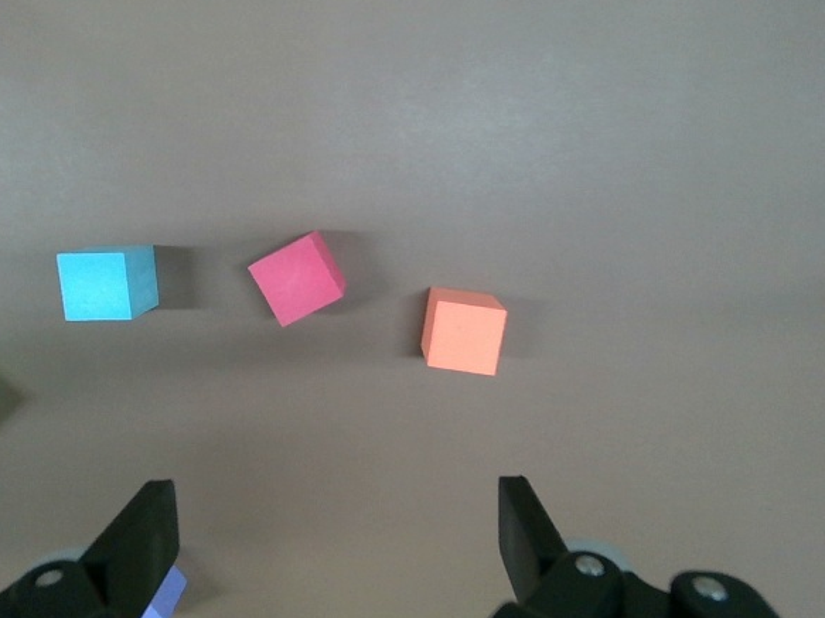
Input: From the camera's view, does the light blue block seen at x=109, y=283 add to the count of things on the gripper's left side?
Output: yes
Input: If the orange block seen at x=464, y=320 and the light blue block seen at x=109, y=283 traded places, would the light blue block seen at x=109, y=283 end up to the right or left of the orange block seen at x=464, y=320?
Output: right
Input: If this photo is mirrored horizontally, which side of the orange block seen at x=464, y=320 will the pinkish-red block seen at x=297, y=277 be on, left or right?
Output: right
